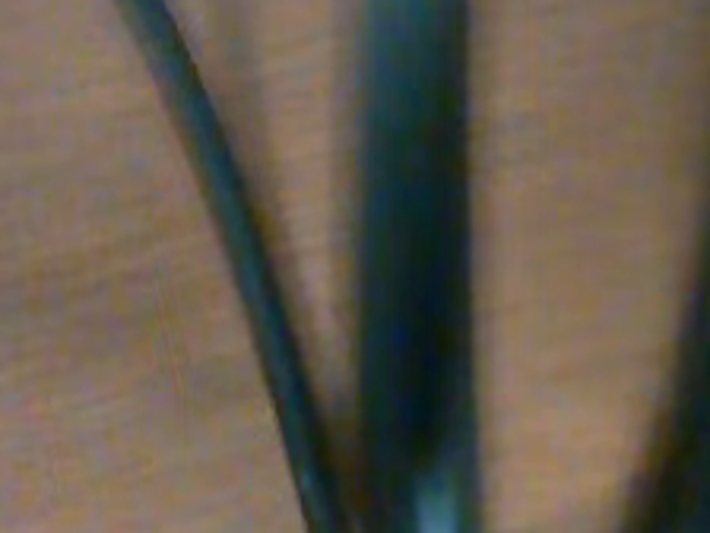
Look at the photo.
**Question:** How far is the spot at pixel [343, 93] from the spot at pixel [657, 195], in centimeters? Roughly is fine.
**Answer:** 5

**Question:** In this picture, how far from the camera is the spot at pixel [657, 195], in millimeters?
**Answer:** 140

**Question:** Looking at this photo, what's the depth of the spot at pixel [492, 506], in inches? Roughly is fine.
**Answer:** 5

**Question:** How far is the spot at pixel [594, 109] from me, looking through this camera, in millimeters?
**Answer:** 145

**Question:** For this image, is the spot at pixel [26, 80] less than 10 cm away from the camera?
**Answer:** no

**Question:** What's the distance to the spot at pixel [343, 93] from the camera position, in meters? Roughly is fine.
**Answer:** 0.16

